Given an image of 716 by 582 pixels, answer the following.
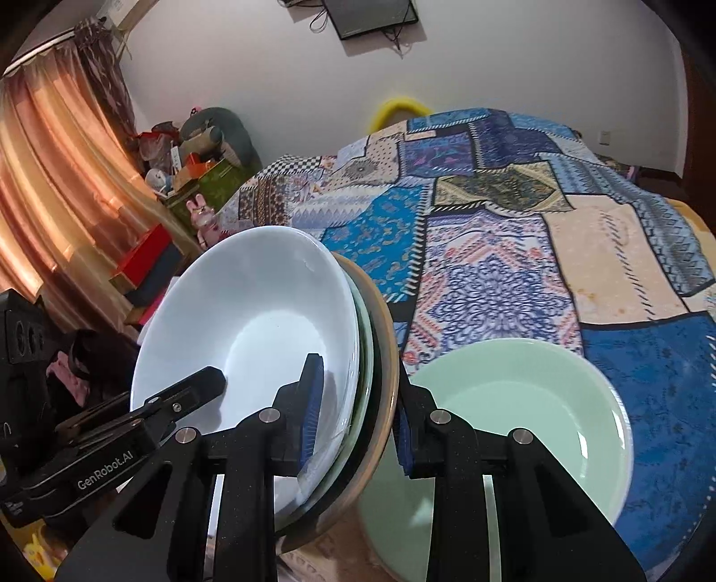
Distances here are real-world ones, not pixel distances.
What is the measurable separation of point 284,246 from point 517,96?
160.7 cm

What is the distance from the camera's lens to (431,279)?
0.987 ft

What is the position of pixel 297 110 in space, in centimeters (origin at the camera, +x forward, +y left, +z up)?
(129.9, 29.9, 106.7)

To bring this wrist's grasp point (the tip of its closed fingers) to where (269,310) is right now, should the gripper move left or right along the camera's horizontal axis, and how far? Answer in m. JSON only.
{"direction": "left", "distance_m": 0.049}

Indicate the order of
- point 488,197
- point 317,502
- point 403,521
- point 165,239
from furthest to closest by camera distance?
point 165,239, point 488,197, point 403,521, point 317,502

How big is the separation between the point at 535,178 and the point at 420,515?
0.53 metres

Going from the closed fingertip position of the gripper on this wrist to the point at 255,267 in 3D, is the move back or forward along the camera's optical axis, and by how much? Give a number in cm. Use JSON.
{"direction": "forward", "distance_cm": 1.9}

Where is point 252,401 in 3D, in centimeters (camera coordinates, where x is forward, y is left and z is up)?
(14.0, 5.4, -5.8)

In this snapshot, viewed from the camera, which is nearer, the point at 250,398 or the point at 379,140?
the point at 250,398

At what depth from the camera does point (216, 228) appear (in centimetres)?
92.7

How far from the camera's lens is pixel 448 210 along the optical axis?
36.9 cm

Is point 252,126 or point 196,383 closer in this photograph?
point 196,383

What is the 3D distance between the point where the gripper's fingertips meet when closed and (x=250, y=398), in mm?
62

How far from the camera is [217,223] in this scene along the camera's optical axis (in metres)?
0.92

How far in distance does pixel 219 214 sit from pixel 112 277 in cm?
49.0

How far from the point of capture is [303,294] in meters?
0.14

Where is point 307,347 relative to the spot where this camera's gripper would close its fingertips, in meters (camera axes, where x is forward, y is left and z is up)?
(0.012, 0.023, 0.011)

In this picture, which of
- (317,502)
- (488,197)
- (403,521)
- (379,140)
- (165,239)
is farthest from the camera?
(165,239)

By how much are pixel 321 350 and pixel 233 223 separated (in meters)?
0.91

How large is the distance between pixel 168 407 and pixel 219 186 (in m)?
1.54

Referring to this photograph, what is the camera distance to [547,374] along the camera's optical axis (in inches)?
6.28

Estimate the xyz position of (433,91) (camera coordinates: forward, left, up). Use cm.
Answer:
(108.9, -42.9, 106.1)

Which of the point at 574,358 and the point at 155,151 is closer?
the point at 574,358

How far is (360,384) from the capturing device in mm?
82

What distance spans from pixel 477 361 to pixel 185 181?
156.9 cm

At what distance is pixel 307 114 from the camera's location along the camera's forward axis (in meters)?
1.31

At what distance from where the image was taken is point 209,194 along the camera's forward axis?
1.30m
